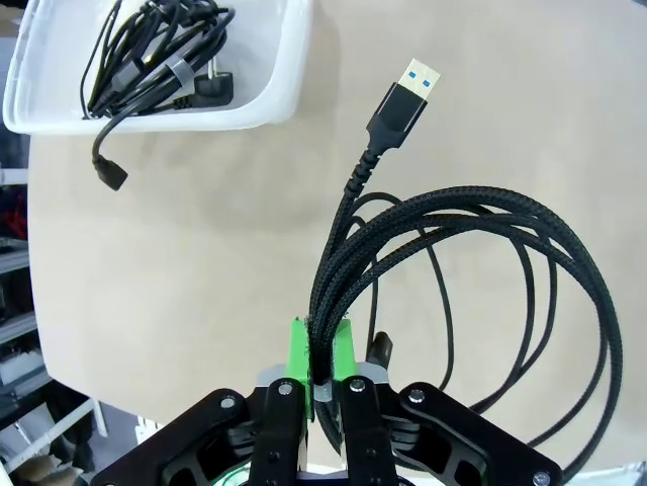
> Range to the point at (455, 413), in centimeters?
9.2 centimeters or so.
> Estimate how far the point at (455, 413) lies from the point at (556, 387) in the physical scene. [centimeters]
Estimated: 34.1 centimeters.
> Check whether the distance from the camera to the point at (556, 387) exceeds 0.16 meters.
Yes.
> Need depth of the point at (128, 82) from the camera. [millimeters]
Looks like 234 millimeters.
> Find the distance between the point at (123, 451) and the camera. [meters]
It's 1.620 meters away.
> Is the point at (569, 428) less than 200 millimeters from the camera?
No.
